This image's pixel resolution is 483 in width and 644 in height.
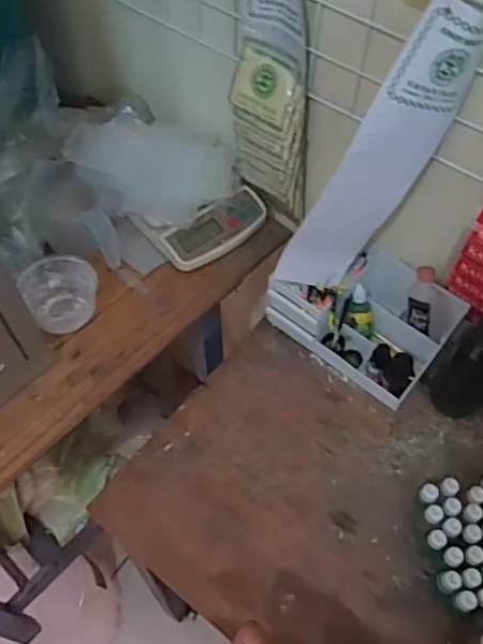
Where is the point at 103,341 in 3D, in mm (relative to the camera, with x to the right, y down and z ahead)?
(-176, 25, 781)

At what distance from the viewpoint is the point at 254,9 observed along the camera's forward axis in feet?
2.21

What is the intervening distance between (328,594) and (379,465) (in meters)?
0.17

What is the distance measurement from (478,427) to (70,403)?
527mm

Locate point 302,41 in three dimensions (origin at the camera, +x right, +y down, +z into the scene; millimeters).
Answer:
(68, -313, 668)

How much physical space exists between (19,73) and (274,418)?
60.2cm

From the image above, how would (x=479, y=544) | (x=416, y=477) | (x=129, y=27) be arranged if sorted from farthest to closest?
(x=129, y=27) → (x=416, y=477) → (x=479, y=544)

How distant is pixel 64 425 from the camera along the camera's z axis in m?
0.72

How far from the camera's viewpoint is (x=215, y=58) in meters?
0.80

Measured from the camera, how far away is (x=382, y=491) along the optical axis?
0.76 metres

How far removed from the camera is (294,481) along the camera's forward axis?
771mm

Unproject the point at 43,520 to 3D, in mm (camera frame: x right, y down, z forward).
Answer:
(-353, 353, 1097)

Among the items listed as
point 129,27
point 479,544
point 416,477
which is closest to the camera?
point 479,544

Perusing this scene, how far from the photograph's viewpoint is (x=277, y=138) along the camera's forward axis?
0.74 m

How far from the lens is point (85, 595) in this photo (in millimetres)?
1260

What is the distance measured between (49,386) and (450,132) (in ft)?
1.78

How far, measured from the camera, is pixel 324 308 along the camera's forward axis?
2.603 feet

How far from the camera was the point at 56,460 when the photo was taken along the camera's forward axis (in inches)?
43.72

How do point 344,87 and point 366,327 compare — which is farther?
point 366,327

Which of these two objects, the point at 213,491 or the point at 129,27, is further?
the point at 129,27

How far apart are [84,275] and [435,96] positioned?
1.561ft

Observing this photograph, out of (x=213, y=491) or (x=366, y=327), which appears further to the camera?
(x=366, y=327)

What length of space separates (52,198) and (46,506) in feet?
1.88
